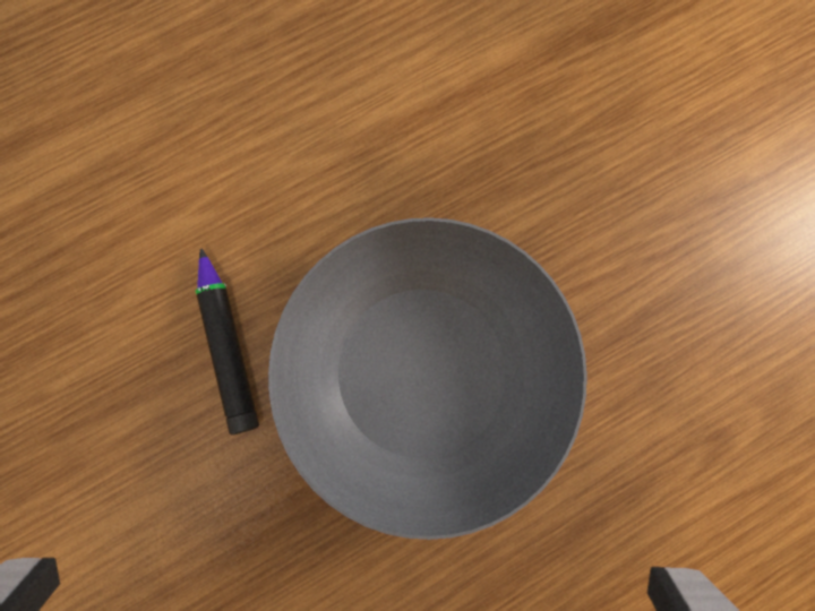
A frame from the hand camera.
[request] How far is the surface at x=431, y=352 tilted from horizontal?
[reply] 0 degrees
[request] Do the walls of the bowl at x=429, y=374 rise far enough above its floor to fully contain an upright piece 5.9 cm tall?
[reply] no
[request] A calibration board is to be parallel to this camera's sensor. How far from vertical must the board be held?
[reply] 84 degrees
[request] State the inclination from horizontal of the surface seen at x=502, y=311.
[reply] 40 degrees
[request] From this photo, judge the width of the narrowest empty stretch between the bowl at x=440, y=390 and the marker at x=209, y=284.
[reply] 2.6 cm
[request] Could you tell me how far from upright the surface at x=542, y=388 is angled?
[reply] 39 degrees
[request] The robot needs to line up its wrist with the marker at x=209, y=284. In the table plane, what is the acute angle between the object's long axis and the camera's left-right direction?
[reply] 75 degrees
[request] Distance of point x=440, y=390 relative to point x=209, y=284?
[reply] 11.9 cm
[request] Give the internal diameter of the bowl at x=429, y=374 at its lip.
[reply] 12.7 cm
